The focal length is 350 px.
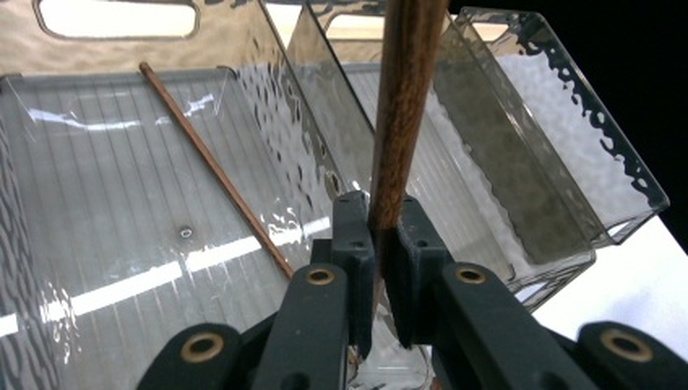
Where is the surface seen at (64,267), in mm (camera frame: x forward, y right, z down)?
(188, -151, 39)

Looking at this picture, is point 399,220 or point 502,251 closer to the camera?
point 399,220

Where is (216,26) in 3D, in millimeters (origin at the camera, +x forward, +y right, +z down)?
(247, -90, -119)

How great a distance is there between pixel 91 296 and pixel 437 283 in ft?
0.646

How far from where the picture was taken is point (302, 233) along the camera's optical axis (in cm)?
25.3

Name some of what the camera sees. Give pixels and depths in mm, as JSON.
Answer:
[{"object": "bin", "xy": [98, 212], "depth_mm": 207}, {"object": "chopstick", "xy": [399, 122], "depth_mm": 66}]

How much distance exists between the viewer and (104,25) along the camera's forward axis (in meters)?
0.214

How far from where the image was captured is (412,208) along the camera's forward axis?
9.7cm

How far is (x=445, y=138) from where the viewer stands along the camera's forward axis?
0.366 meters

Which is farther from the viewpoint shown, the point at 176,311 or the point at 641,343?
the point at 176,311

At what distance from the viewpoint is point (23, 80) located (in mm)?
220

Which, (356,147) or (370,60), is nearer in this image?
(356,147)

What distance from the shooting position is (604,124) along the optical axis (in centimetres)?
39.8

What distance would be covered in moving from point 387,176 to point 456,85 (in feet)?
1.013

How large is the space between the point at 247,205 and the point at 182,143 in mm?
63

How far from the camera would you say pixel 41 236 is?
190 millimetres

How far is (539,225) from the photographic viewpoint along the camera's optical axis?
303mm

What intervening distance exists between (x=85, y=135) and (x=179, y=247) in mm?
94
